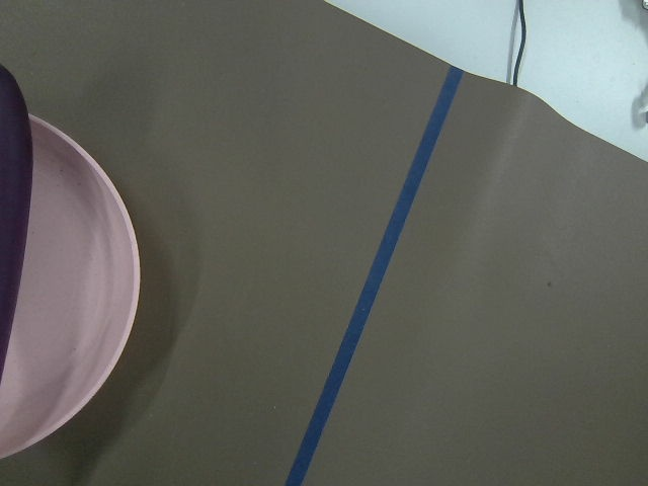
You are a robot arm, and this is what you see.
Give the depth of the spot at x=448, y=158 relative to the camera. About 32.5 cm
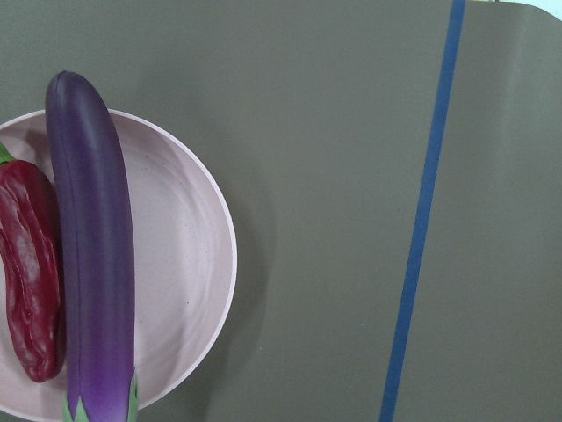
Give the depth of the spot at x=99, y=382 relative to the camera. About 22.2 cm
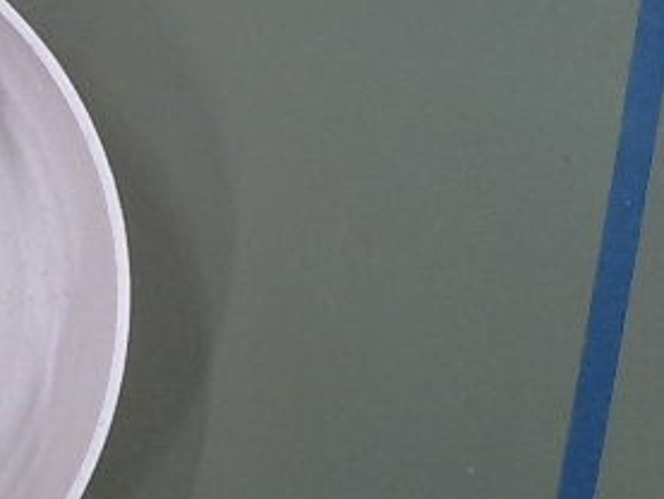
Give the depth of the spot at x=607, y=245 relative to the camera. About 31.1 cm
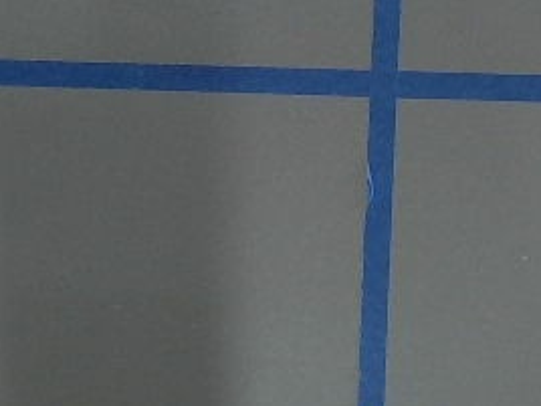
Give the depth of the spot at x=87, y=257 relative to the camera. About 36.3 cm
